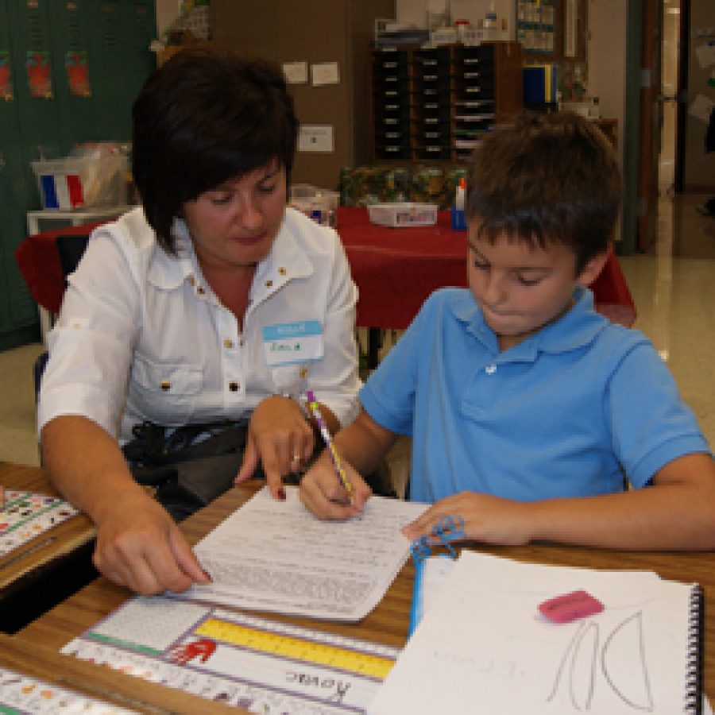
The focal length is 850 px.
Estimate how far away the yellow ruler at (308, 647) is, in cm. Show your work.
Edges: (201, 626), (390, 670)
True size ≈ 17.2 cm
Size in pixels = sqrt((390 - 201)^2 + (670 - 626)^2) = 194 px
Depth = focal length * true size / size in pixels = 850 * 17.2 / 194 = 75.4 cm
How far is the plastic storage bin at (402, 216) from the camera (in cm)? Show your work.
Edges: (368, 214), (437, 214)
True size ≈ 26.8 cm
Size in pixels = 437 - 368 = 69 px
Depth = focal length * true size / size in pixels = 850 * 26.8 / 69 = 330.1 cm
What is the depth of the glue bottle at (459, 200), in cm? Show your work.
Edges: (460, 178), (460, 230)
True size ≈ 19.2 cm
Size in pixels = 230 - 178 = 52 px
Depth = focal length * true size / size in pixels = 850 * 19.2 / 52 = 313.8 cm
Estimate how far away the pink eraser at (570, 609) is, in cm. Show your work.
Edges: (541, 616), (598, 599)
True size ≈ 5.2 cm
Size in pixels = sqrt((598 - 541)^2 + (616 - 599)^2) = 59 px
Depth = focal length * true size / size in pixels = 850 * 5.2 / 59 = 74.9 cm
